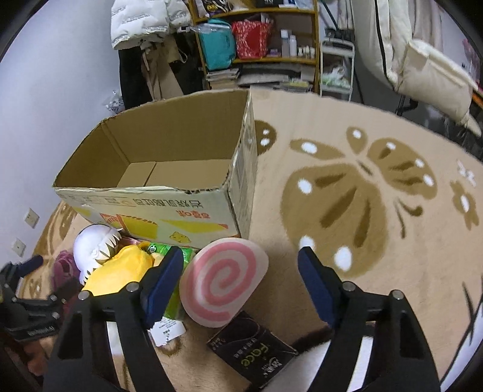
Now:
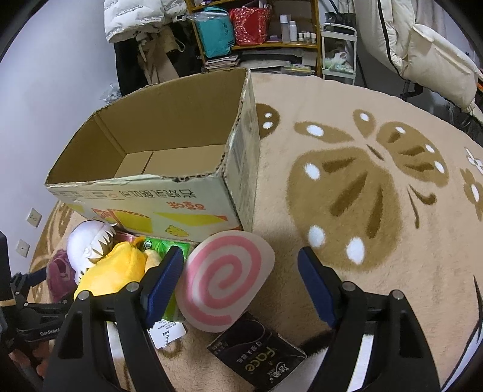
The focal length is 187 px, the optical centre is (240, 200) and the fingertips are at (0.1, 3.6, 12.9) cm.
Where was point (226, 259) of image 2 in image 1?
[225, 262]
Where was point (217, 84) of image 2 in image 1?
[221, 105]
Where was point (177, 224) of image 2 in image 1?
[181, 231]
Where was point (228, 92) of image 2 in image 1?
[231, 113]
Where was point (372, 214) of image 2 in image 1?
[360, 225]
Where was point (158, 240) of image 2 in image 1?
[162, 245]
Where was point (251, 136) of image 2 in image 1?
[249, 152]
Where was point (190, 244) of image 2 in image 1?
[192, 249]
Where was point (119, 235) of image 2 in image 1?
[124, 240]
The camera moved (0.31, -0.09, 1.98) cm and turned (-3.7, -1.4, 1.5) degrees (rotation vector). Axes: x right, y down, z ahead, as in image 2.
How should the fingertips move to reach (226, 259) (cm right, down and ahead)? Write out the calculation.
Match in image 1: (225, 262)
Lens distortion: small
Without the rotation = (225, 262) rotated by (3.7, 1.4, -1.5) degrees = (231, 249)
Shift in y = 249 - 259 = -10 px
Pixels from centre = 249 - 200 = 49 px
Depth = (focal length * move down - pixels from centre * move ahead) / shift = (187 * (-0.09) - 49 * 1.98) / (-10) = (-16.83 - 97.02) / (-10) = -113.85 / (-10) = 11.4 cm
Right of the camera ~ -0.9 cm
Down from the camera ~ 3.8 cm
From the fingertips = (right, down, depth) - fingertips = (-0.9, 3.8, 11.4) - (0.1, 3.6, 12.9) = (-1.0, 0.2, -1.5) cm
If I closed now, would that point be between the fingertips? yes
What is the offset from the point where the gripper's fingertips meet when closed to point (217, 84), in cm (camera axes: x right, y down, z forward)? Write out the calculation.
Match in image 1: (221, 105)
Lens distortion: too large to triangulate
Estimated depth ~ 17.3 cm
Right of the camera ~ -2.5 cm
Down from the camera ~ -12.5 cm
From the fingertips = (right, down, depth) - fingertips = (-2.5, -12.5, 17.3) - (0.1, 3.6, 12.9) = (-2.6, -16.1, 4.4) cm
If I closed now, would that point be between the fingertips? no
